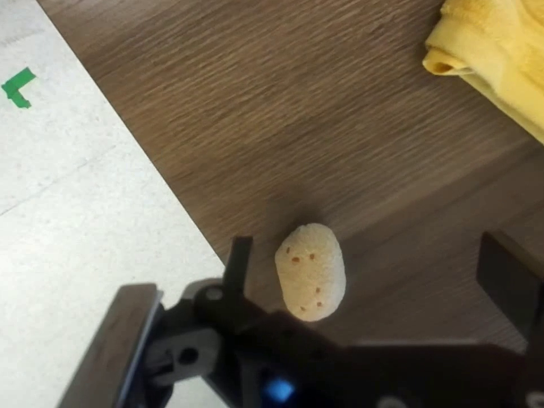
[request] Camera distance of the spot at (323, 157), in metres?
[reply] Its depth is about 0.236 m.
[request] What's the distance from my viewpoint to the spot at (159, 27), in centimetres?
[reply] Depth: 21.0 cm.
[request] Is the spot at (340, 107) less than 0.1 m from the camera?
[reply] No
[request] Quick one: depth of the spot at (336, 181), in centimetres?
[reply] Its depth is about 24.1 cm.
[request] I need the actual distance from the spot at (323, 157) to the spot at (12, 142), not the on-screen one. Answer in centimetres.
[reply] I get 83.7 cm.
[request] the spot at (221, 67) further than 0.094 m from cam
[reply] Yes
